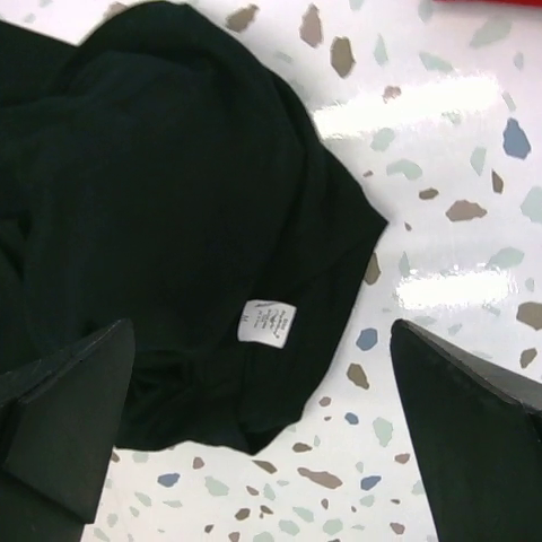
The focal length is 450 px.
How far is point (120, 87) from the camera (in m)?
0.215
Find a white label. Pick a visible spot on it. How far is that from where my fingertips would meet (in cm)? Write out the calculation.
Where the fingertips would meet: at (261, 331), depth ≈ 14.9 cm
White label: at (267, 323), depth ≈ 28.3 cm
Ahead = object depth - fingertip depth = 28.3 - 14.9 = 13.4 cm
Right of the fingertips ≈ 0.2 cm
Down from the fingertips ≈ 1.1 cm
Straight-line distance = √(ahead² + right² + down²) = √(13.4² + 0.2² + 1.1²) = 13.4 cm
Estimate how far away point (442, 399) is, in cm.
10.7
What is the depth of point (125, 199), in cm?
20.4
